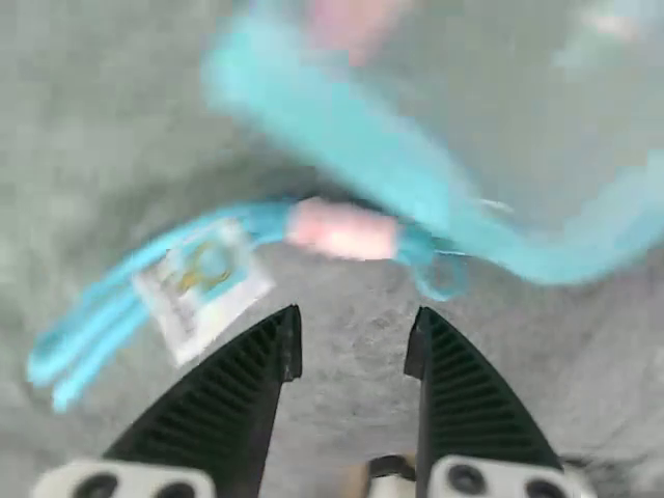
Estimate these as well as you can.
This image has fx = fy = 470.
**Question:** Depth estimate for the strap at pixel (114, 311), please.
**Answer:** ~162 mm

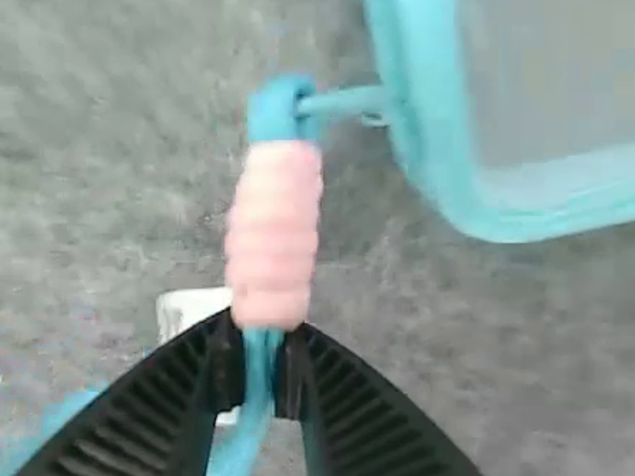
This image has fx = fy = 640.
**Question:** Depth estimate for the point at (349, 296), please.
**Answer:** ~181 mm

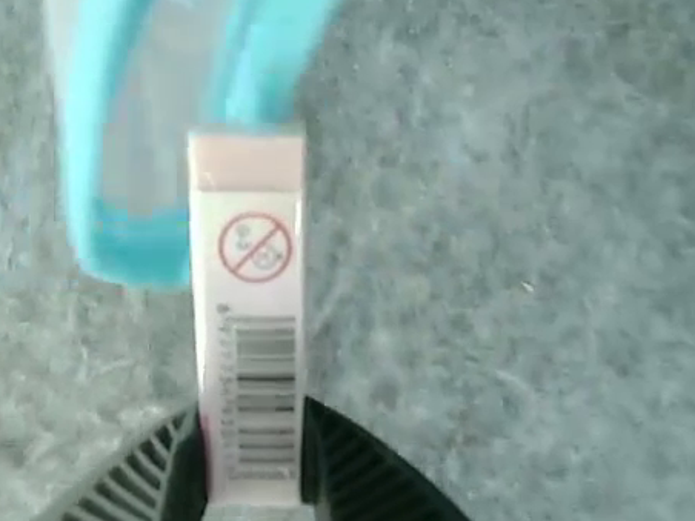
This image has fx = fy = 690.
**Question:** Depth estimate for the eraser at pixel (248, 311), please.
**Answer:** ~110 mm

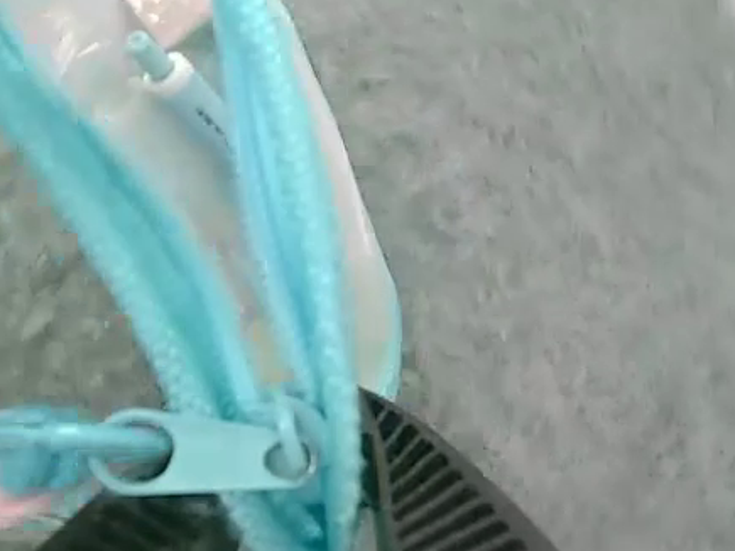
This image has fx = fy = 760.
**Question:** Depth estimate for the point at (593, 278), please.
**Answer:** ~330 mm

